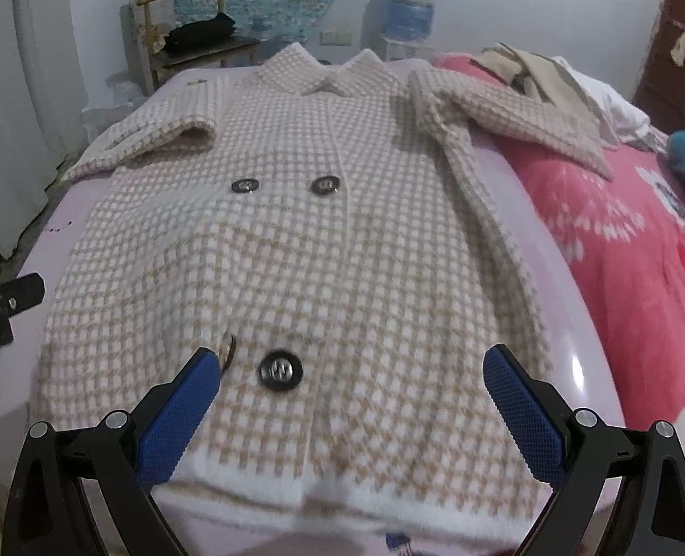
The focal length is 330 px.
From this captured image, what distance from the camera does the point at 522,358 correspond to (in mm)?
181

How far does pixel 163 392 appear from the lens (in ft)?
0.25

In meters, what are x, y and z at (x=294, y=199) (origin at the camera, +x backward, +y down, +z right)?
(-0.253, -0.063, -0.039)

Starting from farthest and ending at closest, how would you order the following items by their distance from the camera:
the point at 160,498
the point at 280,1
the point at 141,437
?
the point at 280,1
the point at 160,498
the point at 141,437

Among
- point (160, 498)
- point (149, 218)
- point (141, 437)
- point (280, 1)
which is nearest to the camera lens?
point (141, 437)

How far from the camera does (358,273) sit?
0.730ft

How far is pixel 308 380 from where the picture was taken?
176 millimetres

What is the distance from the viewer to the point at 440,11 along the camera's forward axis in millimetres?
1142

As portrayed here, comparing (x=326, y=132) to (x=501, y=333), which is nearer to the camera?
(x=501, y=333)

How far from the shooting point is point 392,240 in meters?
0.24

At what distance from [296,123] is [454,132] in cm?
18.5

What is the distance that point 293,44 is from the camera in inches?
16.83

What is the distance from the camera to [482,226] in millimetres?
236

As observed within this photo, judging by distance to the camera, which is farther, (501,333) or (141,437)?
(501,333)

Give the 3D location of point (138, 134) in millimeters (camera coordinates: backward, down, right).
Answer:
(-297, -166, -245)

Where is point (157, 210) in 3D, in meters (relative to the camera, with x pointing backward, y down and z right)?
(-0.239, -0.056, -0.160)

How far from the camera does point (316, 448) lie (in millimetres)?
154

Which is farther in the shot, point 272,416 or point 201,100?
point 201,100

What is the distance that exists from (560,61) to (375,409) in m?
0.67

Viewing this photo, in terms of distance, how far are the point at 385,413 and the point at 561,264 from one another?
0.672 feet

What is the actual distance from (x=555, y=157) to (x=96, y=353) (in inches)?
19.50

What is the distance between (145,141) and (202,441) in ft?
1.01

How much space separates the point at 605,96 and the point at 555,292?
0.52m
